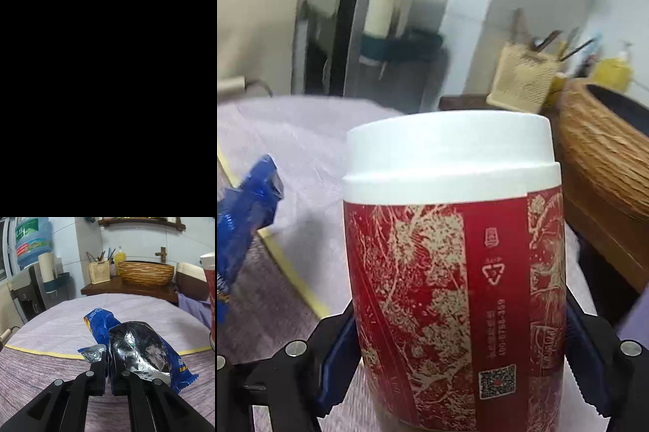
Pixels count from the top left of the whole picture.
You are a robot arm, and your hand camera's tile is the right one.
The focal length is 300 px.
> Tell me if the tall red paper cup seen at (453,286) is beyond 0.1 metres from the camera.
No
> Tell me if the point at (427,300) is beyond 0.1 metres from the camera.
No
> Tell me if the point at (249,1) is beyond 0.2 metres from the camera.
Yes
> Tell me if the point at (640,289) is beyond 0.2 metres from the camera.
Yes
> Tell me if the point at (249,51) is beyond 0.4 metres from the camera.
Yes
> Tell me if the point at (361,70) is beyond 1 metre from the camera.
No
